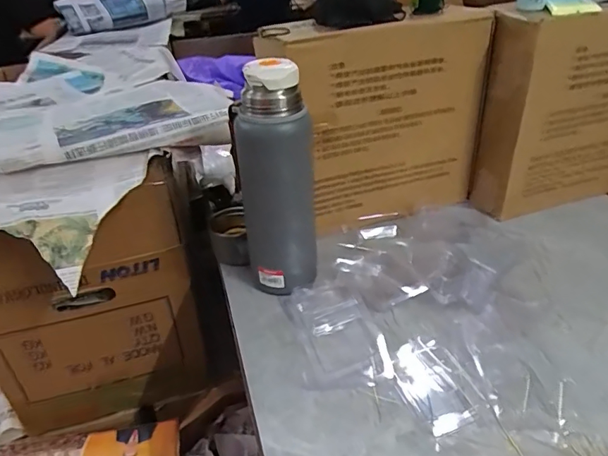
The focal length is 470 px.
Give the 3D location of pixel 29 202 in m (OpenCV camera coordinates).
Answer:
(-0.304, -0.029, 0.521)

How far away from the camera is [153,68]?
0.951 m

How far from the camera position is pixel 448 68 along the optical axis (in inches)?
23.88

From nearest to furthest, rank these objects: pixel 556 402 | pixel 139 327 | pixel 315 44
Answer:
pixel 556 402 < pixel 315 44 < pixel 139 327

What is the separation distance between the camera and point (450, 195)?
700 millimetres

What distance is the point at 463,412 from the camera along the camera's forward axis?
16.62 inches

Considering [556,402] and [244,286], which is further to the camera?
[244,286]

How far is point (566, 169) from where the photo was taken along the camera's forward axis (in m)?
0.684

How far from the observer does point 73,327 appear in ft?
2.348

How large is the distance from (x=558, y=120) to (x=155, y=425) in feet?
2.435

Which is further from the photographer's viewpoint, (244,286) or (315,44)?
(244,286)

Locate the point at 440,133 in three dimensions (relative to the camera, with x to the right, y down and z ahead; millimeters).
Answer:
(188, -131, 648)

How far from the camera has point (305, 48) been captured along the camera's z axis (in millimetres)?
524

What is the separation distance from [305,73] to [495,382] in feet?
1.249

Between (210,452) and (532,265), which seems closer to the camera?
(532,265)

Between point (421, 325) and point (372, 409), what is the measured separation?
0.121 metres

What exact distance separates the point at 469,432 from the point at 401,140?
37.6 centimetres

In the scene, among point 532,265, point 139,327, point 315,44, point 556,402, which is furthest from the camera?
point 139,327

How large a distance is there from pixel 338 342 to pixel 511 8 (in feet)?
1.607

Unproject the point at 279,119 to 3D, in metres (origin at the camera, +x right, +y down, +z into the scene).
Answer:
(-0.024, -0.105, 0.456)

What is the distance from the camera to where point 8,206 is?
0.518 meters

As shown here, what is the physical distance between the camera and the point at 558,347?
1.579 ft

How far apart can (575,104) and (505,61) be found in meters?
0.116
